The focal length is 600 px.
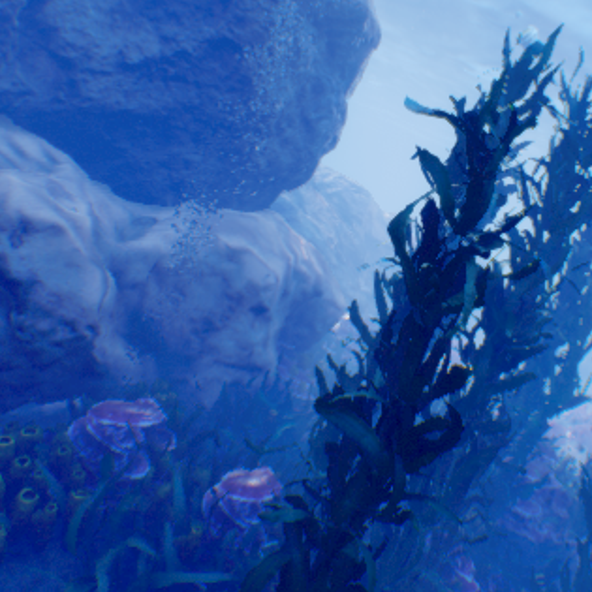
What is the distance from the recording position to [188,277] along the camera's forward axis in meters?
8.93

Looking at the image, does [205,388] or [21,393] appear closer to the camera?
[21,393]

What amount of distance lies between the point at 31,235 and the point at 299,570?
15.3ft

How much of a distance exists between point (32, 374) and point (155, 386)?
148 centimetres

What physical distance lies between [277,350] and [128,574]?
4023 mm

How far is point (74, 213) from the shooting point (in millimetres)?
7564

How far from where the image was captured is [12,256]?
23.1ft

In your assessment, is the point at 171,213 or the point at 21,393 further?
the point at 171,213

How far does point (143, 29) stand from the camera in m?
9.16

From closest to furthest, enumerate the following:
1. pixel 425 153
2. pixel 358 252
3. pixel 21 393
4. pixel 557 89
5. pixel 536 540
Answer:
1. pixel 425 153
2. pixel 21 393
3. pixel 536 540
4. pixel 358 252
5. pixel 557 89

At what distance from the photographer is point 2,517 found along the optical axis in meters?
6.60

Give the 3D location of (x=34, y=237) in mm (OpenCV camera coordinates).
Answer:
(-2709, -718, 7145)

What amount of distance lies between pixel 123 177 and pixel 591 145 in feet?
24.3

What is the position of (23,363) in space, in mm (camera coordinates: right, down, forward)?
(-2791, 608, 7383)

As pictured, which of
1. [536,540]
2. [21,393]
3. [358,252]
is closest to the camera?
[21,393]

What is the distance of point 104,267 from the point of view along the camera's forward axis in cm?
762

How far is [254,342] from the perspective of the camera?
9.27 m

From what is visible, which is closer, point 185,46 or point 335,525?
point 335,525

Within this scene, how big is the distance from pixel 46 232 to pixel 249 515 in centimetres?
370

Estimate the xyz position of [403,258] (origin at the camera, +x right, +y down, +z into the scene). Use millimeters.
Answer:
(702, -255, 3830)

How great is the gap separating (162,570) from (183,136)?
6317mm

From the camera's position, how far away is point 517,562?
8763mm

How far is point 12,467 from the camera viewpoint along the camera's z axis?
22.2ft
